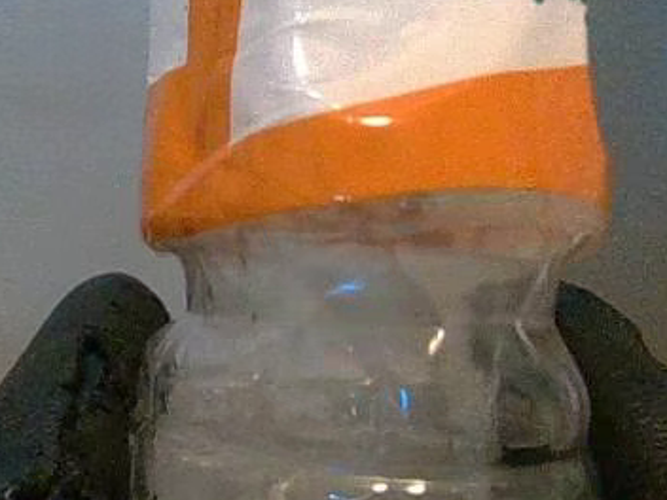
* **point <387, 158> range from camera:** 6.4 cm
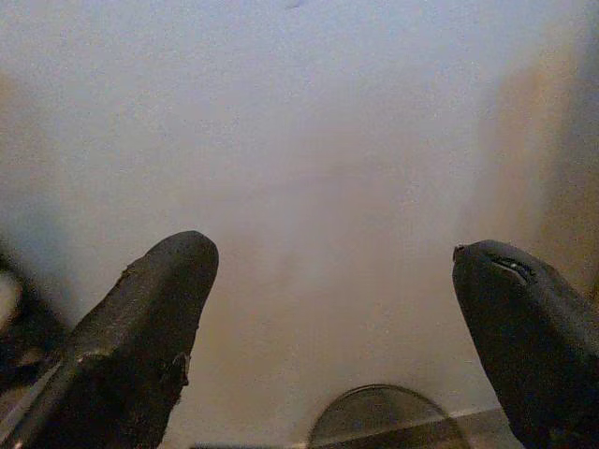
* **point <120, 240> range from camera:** 38.2 cm
